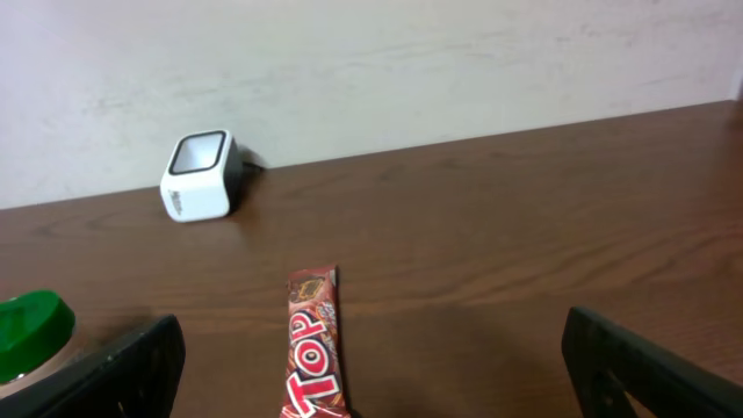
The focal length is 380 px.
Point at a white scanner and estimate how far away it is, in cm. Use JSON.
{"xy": [200, 175], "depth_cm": 48.0}
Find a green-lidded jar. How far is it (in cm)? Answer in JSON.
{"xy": [28, 331], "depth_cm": 24.4}
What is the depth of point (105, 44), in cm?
52.2
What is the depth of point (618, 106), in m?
0.563
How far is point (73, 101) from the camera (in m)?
0.563
